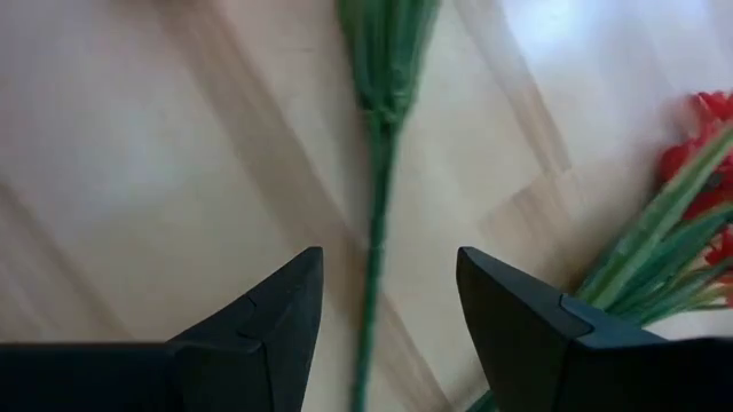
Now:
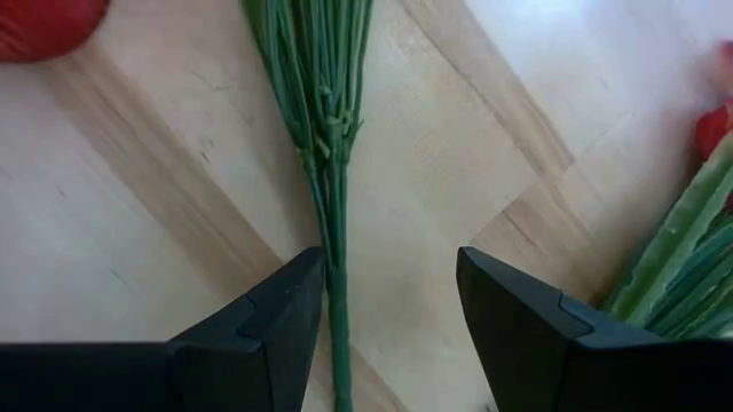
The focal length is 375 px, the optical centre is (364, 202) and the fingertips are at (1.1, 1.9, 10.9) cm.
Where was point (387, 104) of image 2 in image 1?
[439, 90]
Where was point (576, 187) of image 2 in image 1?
[570, 187]
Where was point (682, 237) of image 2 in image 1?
[650, 233]
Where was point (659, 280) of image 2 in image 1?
[628, 266]
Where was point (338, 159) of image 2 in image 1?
[397, 126]
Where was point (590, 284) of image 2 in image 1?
[572, 265]
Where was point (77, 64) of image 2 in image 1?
[194, 9]
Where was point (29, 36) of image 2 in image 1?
out of view
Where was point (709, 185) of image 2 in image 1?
[675, 196]
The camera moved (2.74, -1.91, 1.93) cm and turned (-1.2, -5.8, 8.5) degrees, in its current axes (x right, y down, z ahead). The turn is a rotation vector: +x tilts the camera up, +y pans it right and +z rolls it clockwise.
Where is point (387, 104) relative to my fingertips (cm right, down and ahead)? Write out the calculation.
Same point in image 1: (439, 90)
Lens distortion: small
Without the rotation = (439, 90) rotated by (1.2, 5.8, -8.5) degrees = (461, 66)
Parallax in x = 461 - 387 = 74 px
Pixels from centre = 461 - 364 = 97 px
Depth = (focal length * move right - pixels from centre * move ahead) / parallax = (375 * 2.74 - 97 * 1.93) / 74 = (1027.5 - 187.21) / 74 = 840.29 / 74 = 11.4 cm
Right of the camera = (x - centre x) * depth / focal length = (387 - 364) * 11.4 / 375 = 0.7 cm
Down from the camera = (y - centre y) * depth / focal length = (104 - 202) * 11.4 / 375 = -3.0 cm
From the fingertips = (right, down, depth) - fingertips = (0.7, -3.0, 11.4) - (1.1, 1.9, 10.9) = (-0.4, -4.9, 0.5) cm
Would closing now pinch that exact spot? no
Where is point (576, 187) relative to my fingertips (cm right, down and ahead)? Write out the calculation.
Same point in image 1: (570, 187)
Lens distortion: small
Without the rotation = (570, 187) rotated by (1.2, 5.8, -8.5) degrees = (617, 143)
Parallax in y = 143 - 187 = -44 px
Pixels from centre = 143 - 202 = -59 px
Depth = (focal length * move down - pixels from centre * move ahead) / parallax = (375 * (-1.91) - (-59) * 1.93) / (-44) = (-716.25 - (-113.87)) / (-44) = -602.38 / (-44) = 13.7 cm
Right of the camera = (x - centre x) * depth / focal length = (576 - 364) * 13.7 / 375 = 7.7 cm
Down from the camera = (y - centre y) * depth / focal length = (187 - 202) * 13.7 / 375 = -0.5 cm
From the fingertips = (right, down, depth) - fingertips = (7.7, -0.5, 13.7) - (1.1, 1.9, 10.9) = (6.6, -2.4, 2.8) cm
Would closing now pinch that exact spot? no
